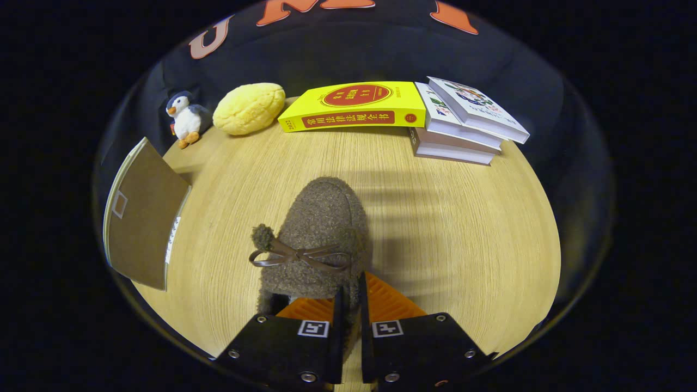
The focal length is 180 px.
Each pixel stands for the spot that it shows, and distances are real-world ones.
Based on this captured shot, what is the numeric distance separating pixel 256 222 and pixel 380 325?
21.0 cm

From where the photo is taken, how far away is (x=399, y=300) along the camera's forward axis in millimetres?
96

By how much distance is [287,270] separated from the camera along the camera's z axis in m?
0.108

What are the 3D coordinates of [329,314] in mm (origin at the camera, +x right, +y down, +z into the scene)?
(-14, 74, 83)

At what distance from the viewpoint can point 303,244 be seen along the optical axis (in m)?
0.122

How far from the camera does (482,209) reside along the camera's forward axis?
0.653 feet

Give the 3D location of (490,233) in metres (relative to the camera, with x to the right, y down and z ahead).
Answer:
(0.178, 0.046, 0.179)

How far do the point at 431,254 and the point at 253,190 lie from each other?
10.34 inches

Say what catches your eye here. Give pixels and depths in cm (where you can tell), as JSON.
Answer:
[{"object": "brown panel", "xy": [144, 217]}, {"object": "fuzzy brown shoe", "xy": [318, 239], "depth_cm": 12.6}, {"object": "thin bow", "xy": [302, 255], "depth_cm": 11.4}, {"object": "yellow book", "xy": [354, 105], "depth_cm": 25.6}]

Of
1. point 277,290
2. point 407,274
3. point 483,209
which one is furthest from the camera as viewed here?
point 483,209

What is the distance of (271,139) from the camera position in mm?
302

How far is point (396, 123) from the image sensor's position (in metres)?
0.258

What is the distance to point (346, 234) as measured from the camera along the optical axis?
0.132m

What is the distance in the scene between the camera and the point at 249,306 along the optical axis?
154 mm

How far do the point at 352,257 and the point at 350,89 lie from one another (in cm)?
37.1

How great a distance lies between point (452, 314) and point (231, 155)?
464 millimetres

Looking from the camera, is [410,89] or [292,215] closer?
[292,215]

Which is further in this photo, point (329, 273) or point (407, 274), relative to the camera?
point (407, 274)
